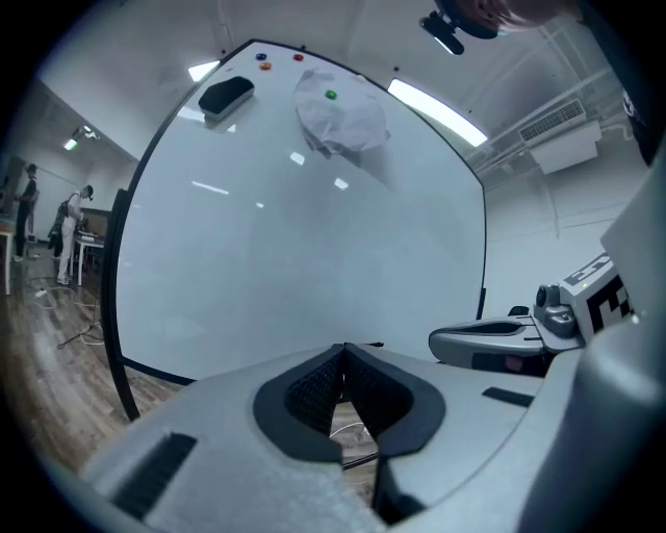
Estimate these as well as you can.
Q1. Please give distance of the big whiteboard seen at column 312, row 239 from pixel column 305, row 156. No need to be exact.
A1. 7 inches

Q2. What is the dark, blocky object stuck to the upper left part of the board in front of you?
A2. A whiteboard eraser.

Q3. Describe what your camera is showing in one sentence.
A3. A whiteboard with a few magnets, an eraser and a crumpled white sheet on it stands in a wood-floored room, with gripper jaws in the foreground and people in the background at the left.

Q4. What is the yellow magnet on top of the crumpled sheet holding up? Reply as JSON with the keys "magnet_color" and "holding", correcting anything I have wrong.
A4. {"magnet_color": "green, not yellow", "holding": "a crumpled white sheet"}

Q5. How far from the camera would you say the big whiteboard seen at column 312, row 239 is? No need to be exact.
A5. 11 inches

